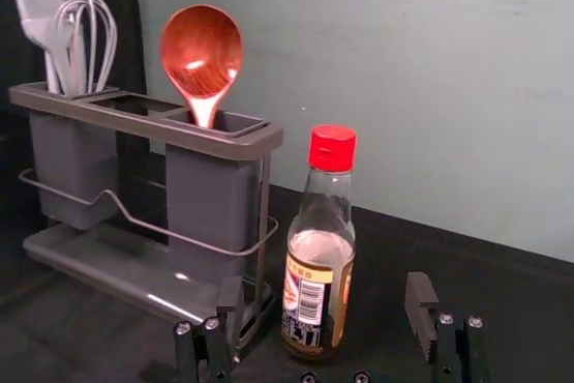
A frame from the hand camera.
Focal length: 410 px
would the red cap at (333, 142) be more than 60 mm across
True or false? false
